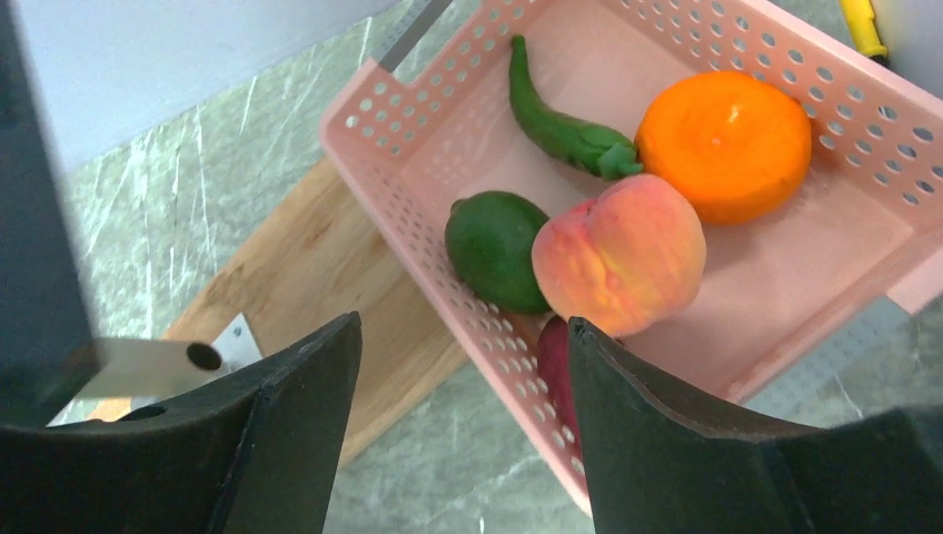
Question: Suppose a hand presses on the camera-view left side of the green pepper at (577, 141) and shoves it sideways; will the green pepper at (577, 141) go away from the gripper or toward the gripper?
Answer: Away from the gripper.

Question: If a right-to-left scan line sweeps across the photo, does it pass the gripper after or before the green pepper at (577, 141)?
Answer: After.

